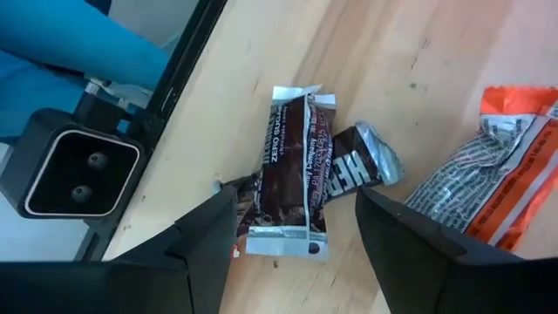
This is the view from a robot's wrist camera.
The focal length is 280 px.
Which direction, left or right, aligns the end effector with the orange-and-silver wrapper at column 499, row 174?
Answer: right
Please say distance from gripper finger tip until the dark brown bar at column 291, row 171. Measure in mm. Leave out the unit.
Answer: 14
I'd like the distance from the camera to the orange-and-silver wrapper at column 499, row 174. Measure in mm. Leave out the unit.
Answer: 95
